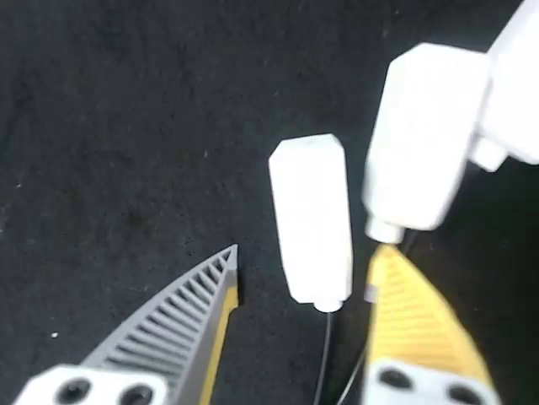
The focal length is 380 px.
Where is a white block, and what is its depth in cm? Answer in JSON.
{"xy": [307, 166], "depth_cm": 10.7}
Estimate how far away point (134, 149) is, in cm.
14.5
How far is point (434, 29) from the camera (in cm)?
12.4
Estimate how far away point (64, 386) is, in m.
0.071
